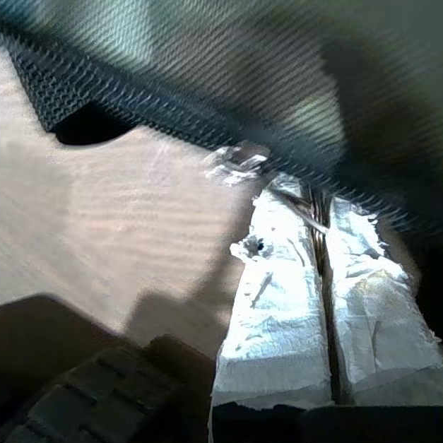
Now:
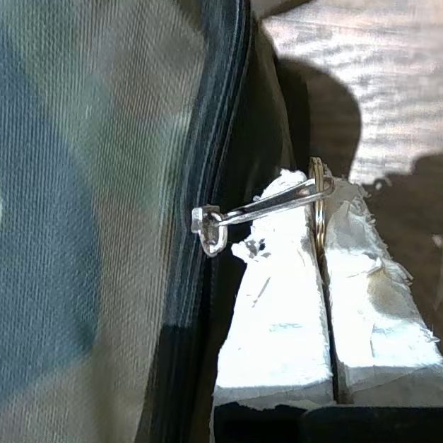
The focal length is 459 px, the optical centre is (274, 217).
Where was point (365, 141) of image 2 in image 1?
out of view
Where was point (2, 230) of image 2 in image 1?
out of view
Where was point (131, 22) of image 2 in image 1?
out of view
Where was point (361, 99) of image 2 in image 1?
out of view
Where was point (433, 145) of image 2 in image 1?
out of view
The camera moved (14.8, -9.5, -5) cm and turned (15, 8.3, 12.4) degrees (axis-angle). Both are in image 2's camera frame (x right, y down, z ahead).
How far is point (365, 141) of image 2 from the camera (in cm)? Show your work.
In image 1: out of view, so can't triangulate
Estimated depth ≈ 27.2 cm
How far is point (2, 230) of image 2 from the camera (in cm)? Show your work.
In image 1: out of view, so can't triangulate
Estimated depth ≈ 12.0 cm
